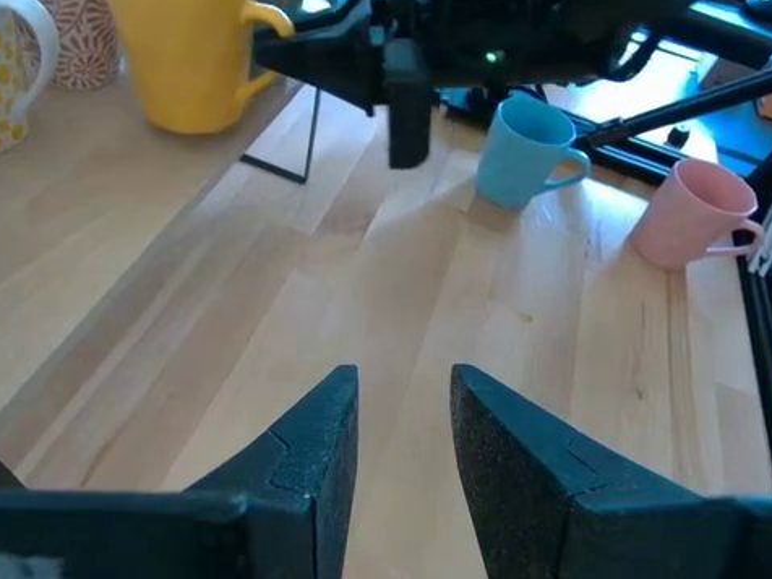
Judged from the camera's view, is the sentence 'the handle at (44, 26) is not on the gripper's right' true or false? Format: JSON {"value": "true"}
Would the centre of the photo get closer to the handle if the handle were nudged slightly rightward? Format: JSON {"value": "yes"}
